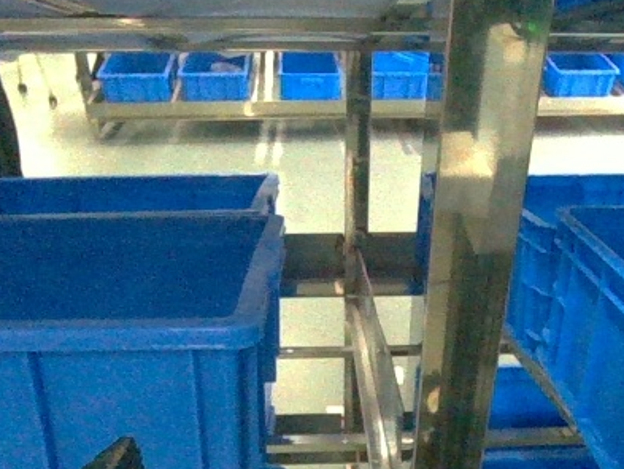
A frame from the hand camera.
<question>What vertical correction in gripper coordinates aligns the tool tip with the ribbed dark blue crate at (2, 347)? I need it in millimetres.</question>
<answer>You'd move 138 mm down.</answer>
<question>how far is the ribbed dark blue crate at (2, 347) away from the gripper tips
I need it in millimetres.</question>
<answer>Around 339 mm, I'd say.</answer>
